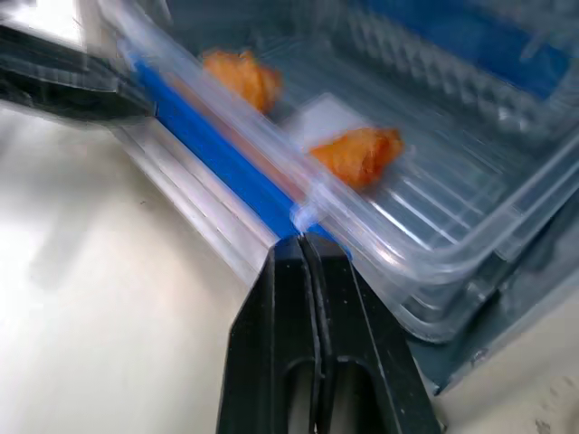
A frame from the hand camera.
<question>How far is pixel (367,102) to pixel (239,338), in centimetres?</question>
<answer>They're about 24.2 cm apart.</answer>
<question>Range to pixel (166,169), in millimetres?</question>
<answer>Approximately 153 mm.</answer>
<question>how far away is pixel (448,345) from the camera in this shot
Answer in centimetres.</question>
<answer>I'd estimate 13.7 cm.</answer>
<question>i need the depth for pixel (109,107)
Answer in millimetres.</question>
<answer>That's 154 mm.</answer>
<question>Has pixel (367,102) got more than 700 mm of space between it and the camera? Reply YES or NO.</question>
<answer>NO</answer>
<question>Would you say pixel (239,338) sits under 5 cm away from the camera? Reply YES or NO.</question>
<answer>NO</answer>
